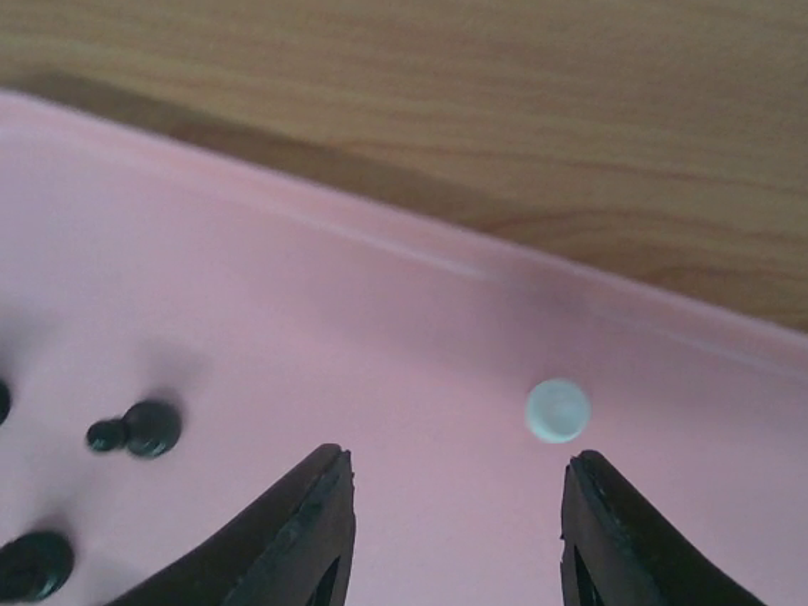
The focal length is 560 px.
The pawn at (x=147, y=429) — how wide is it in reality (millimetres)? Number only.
13

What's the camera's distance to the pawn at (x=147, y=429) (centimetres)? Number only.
14.5

